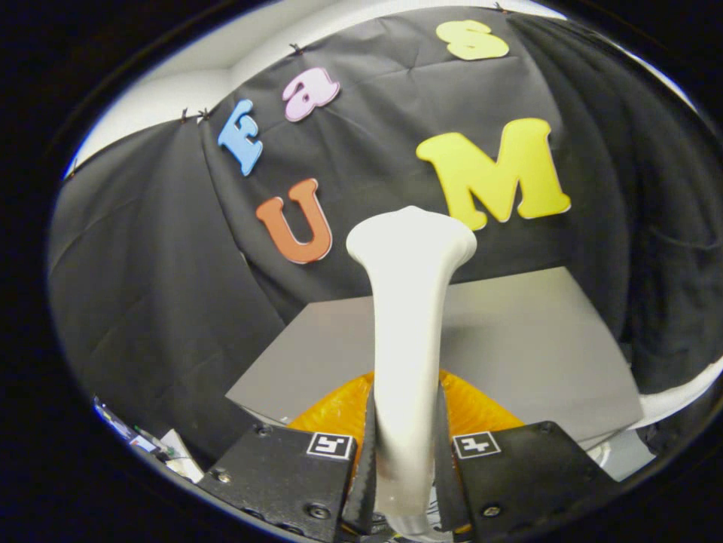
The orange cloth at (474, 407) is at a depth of 8.5 centimeters.
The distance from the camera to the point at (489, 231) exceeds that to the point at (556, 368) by 41.2 centimeters.
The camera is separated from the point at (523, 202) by 49.7 centimeters.
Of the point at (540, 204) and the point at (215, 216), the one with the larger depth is the point at (215, 216).
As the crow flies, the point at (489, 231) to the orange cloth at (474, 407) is 59.8 centimeters.
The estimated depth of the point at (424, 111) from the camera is 47.1 centimeters.
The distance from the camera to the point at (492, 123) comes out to 42.7 centimeters.
